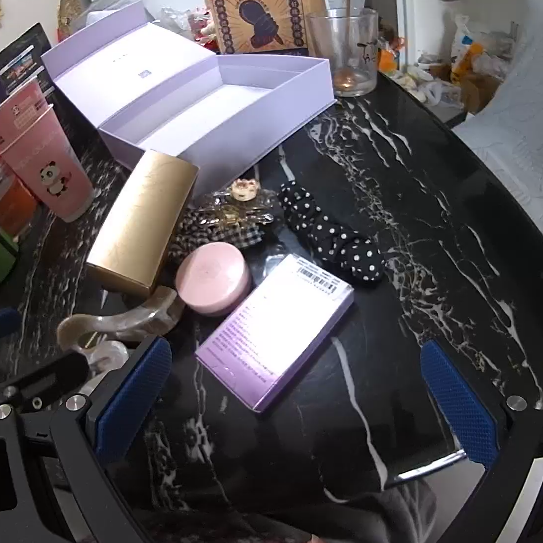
With an aperture of 3.1 inches, is the gripper too narrow for the pink round compact? Yes or no?
no
With respect to the lilac box at <273, 332>, what is the relative position of the gold box at <127, 254> along the camera's left/right, up/down and forward/back axes?
4 inches to the left / 2 inches up / 0 inches back
in the image, relative to the black polka-dot scrunchie, is the gold box at <127, 254> left or right?
left
Take the lilac box at <273, 332> as the reference point: in the frame, is the black polka-dot scrunchie up or down from it?
up
one word, left or right: which side of the pink round compact is the black polka-dot scrunchie on in the picture?
right
